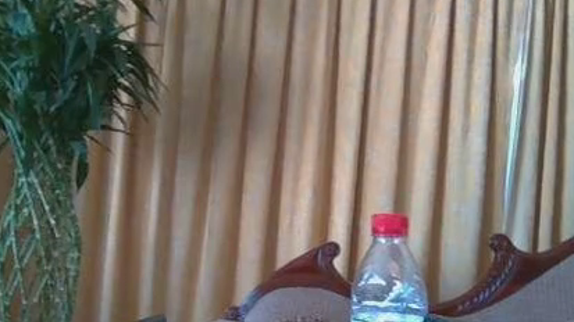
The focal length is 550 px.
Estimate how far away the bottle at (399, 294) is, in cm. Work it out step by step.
Actual size ≈ 6.3 cm
Opposite edges: (352, 294), (425, 294)
Size in the image = 425 - 352 = 73 px
Distance = focal length × actual size / size in the image = 550 × 6.3 / 73 = 47.5 cm
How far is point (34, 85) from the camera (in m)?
1.798
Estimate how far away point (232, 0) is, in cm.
251.6
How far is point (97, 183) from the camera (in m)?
2.587
